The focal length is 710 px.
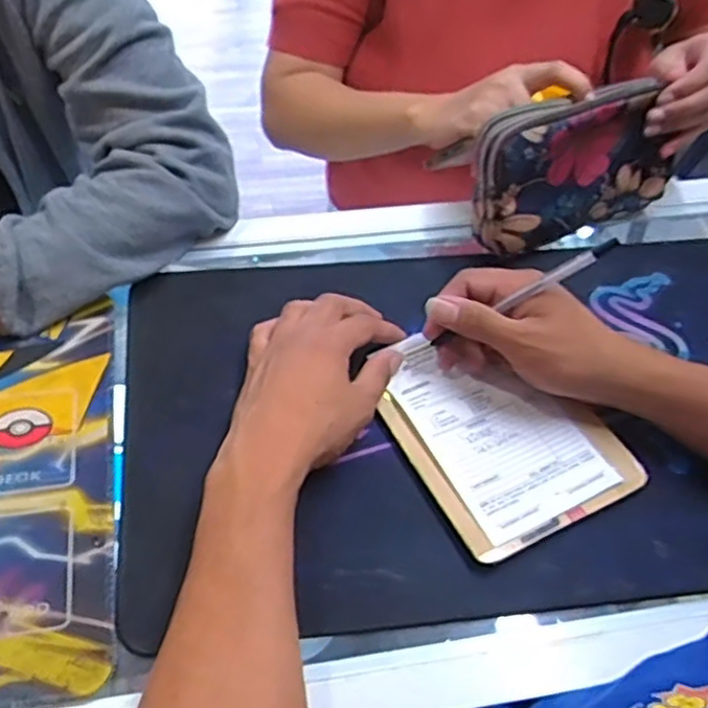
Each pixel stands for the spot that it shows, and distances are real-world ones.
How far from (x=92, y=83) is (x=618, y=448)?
0.466 m

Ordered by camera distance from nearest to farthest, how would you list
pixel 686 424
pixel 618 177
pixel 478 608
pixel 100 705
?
pixel 100 705 → pixel 478 608 → pixel 686 424 → pixel 618 177

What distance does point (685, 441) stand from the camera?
482 mm

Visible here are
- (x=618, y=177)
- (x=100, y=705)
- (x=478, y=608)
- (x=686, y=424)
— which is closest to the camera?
(x=100, y=705)

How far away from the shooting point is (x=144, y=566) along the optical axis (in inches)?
16.89

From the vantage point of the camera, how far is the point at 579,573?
446mm

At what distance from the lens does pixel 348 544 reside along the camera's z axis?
1.458 ft

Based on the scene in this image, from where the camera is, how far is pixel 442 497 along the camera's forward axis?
46.2 centimetres

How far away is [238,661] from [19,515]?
0.618ft

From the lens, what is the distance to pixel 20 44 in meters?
0.536

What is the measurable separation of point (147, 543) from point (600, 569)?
0.932ft

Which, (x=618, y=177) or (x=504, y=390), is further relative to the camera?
(x=618, y=177)

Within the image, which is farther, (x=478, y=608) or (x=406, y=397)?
(x=406, y=397)

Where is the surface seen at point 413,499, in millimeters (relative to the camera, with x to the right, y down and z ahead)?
(39, 96, 465)

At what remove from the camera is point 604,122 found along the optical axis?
559 millimetres

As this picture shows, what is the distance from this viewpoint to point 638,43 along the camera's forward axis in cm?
72.0

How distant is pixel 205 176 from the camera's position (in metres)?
0.555

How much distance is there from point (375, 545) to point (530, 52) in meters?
0.577

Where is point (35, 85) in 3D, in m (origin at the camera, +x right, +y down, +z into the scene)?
(-0.256, -0.215, 0.559)

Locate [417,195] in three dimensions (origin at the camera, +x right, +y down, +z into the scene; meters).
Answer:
(0.077, -0.193, 0.876)

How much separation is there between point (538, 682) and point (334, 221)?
38.9 centimetres

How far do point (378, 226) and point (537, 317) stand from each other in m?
0.198

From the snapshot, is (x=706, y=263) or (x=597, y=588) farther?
(x=706, y=263)
